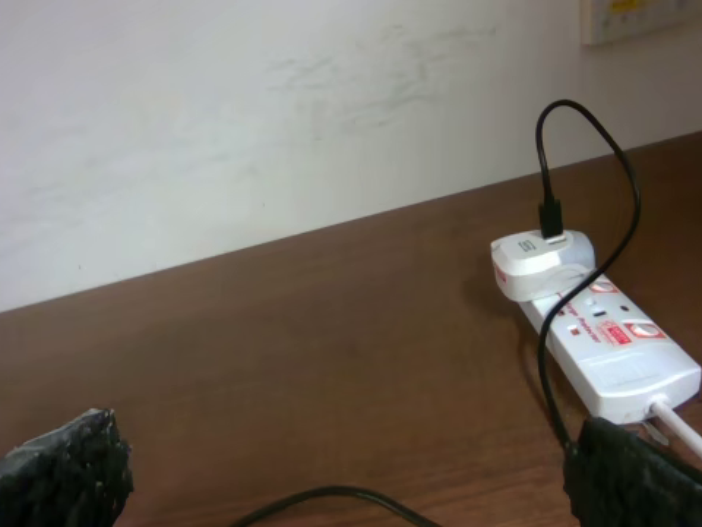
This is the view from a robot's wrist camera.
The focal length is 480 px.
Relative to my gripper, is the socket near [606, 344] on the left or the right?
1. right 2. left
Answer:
1.
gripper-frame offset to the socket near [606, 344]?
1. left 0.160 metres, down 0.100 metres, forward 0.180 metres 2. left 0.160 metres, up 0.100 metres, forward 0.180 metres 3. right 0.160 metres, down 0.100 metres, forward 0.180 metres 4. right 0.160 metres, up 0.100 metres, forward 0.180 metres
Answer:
3.
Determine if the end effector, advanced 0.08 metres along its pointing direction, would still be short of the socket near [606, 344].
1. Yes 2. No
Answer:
1.
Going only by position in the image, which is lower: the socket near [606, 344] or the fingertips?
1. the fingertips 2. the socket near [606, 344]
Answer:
1.
